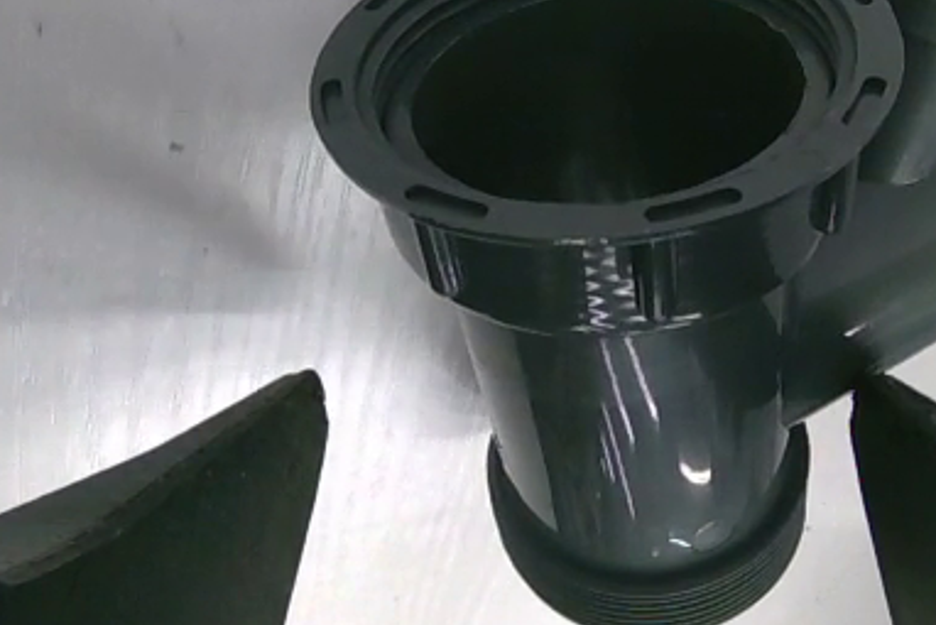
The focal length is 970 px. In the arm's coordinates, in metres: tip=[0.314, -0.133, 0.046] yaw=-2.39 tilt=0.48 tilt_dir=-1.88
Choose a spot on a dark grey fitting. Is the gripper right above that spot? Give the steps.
Dark grey fitting: at (608, 118)
Spot straight below the gripper: (576, 396)
Offset right in the picture ≈ 0.010 m
Offset up in the picture ≈ 0.041 m
Picture right, in the arm's axes = (cos(yaw), sin(yaw)) = (cos(-2.39), sin(-2.39)) = (-0.731, -0.683)
Picture up, in the arm's axes = (-sin(yaw), cos(yaw)) = (0.683, -0.731)
Move = offset right × picture right + offset up × picture up = 0.010 × (-0.731, -0.683) + 0.041 × (0.683, -0.731) = (0.021, -0.037) m
New position = tip + move = (0.314, -0.133) + (0.021, -0.037) = (0.335, -0.170) m
Length of the move = √(0.021² + (-0.037)²) = 0.043 m
Lined up (within 0.02 m)? 0.043 ≥ 0.02, so no
